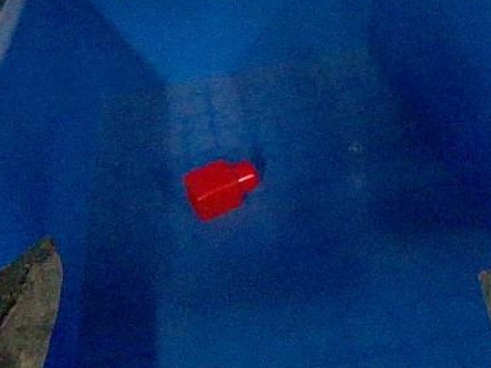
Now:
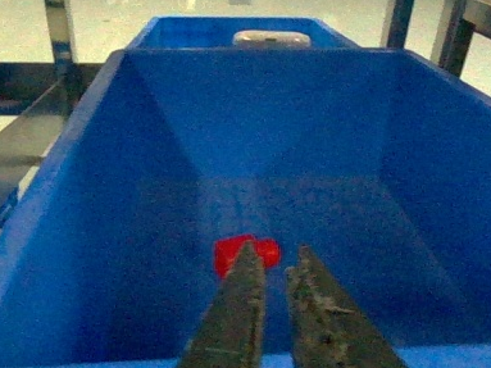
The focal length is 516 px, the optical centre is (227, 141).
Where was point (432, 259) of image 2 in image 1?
[430, 153]
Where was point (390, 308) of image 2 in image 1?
[383, 223]
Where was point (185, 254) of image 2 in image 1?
[157, 185]
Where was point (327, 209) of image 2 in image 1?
[311, 103]
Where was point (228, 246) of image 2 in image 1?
[199, 179]
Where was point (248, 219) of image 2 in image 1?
[223, 130]
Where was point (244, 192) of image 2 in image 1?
[217, 95]
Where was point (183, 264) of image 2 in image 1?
[156, 199]
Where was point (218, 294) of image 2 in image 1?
on the gripper
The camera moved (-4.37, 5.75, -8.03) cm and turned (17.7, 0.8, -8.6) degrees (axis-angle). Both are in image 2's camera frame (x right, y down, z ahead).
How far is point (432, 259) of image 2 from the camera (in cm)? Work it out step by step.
Match in image 1: (430, 153)
Lens distortion: small
With the camera's turn undone = (430, 153) rotated by (-17.7, -0.8, 8.6) degrees = (418, 351)
Shift in y = 351 - 259 = 92 px
Pixels from centre = 351 - 141 = 210 px
Depth = (focal length × move down - pixels from centre × move ahead) / shift = (516 × 5.75 - 210 × (-8.03)) / 92 = (2967 - (-1686.3)) / 92 = 4653.3 / 92 = 50.6 cm
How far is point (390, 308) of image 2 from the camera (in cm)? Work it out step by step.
Match in image 1: (383, 223)
Lens distortion: small
With the camera's turn undone = (383, 223) rotated by (-17.7, -0.8, 8.6) degrees = (364, 425)
Shift in y = 425 - 308 = 117 px
Pixels from centre = 425 - 141 = 284 px
Depth = (focal length × move down - pixels from centre × move ahead) / shift = (516 × 5.75 - 284 × (-8.03)) / 117 = (2967 - (-2280.52)) / 117 = 5247.52 / 117 = 44.9 cm
